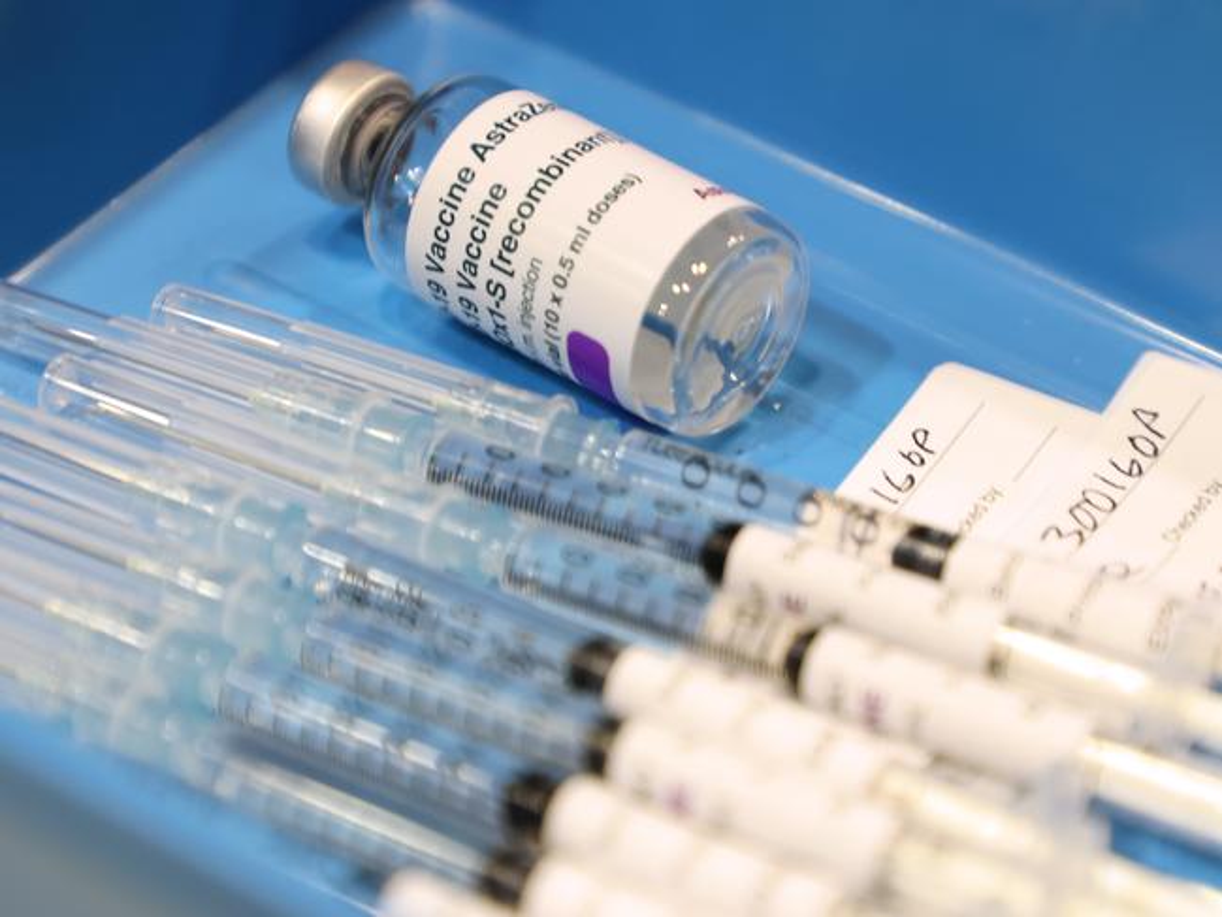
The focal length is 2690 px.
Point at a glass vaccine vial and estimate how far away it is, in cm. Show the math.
Location: (562, 241)
Edge pixels: (302, 102), (787, 354)
Apparent size = √((787 - 302)² + (354 - 102)²) = 547 px
Physical size ≈ 4.4 cm
Depth = focal length · physical size / apparent size = 2690 · 4.4 / 547 = 21.6 cm
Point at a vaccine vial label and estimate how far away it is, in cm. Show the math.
Location: (554, 234)
Edge pixels: (426, 174), (682, 290)
Apparent size = √((682 - 426)² + (290 - 174)²) = 281 px
Physical size ≈ 2.3 cm
Depth = focal length · physical size / apparent size = 2690 · 2.3 / 281 = 22.0 cm
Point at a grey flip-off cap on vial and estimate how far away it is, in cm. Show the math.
Location: (341, 127)
Edge pixels: (315, 189), (369, 64)
Apparent size = √((369 - 315)² + (189 - 64)²) = 136 px
Physical size ≈ 1.2 cm
Depth = focal length · physical size / apparent size = 2690 · 1.2 / 136 = 23.7 cm
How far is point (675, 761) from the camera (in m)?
0.179
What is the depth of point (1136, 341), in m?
0.235
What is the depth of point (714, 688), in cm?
18.2
